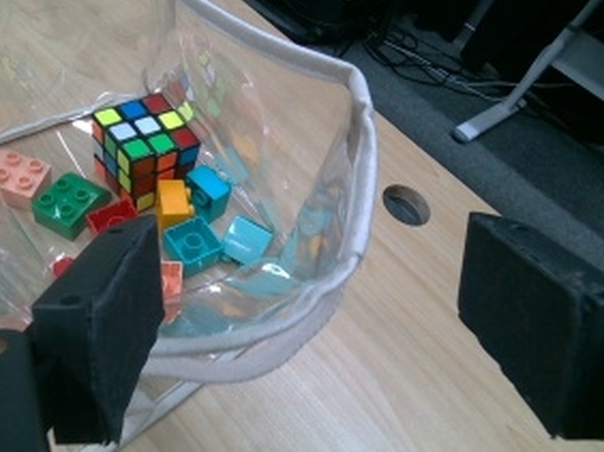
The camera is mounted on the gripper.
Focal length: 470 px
> If the image is split into two equal columns numbered 0 and 1 from the right, which holds the pink brick near column 11, row 176, column 1 or column 0?
Column 1
> To centre the green brick near column 69, row 202 in the next shot, should the wrist yaw right or left?
Left
